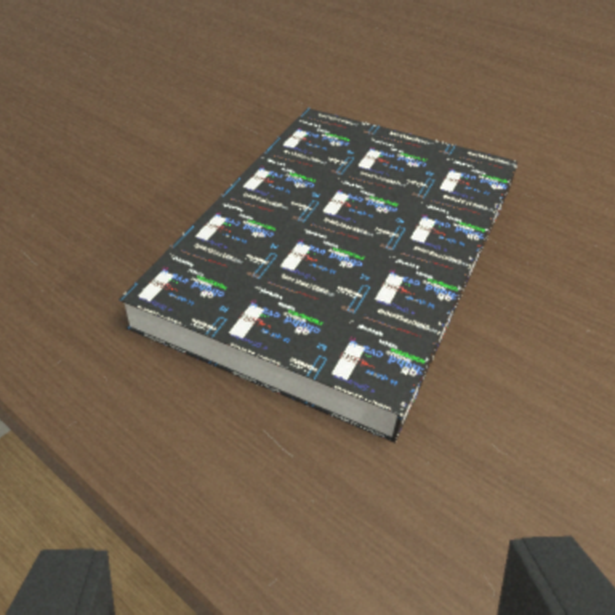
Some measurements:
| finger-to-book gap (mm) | 246 |
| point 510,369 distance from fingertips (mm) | 243 |
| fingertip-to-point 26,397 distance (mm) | 239 |
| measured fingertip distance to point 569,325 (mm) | 283 |
